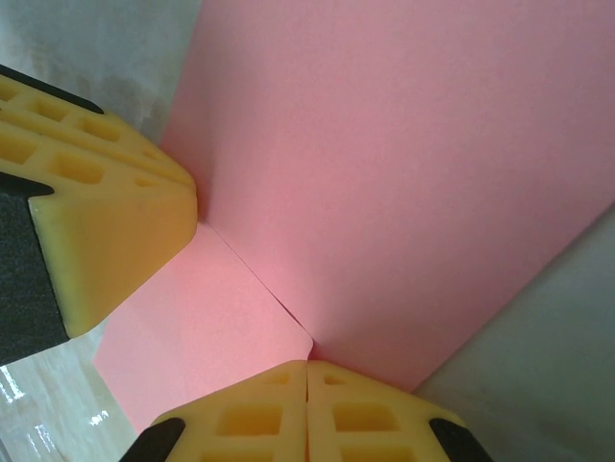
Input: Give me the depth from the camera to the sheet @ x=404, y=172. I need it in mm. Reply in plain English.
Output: Maybe 70 mm.
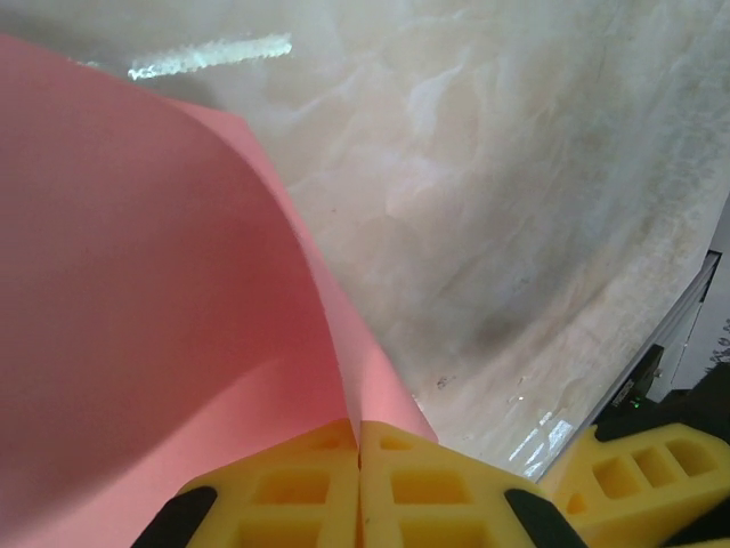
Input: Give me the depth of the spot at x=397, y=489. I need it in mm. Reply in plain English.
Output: Maybe 70 mm.
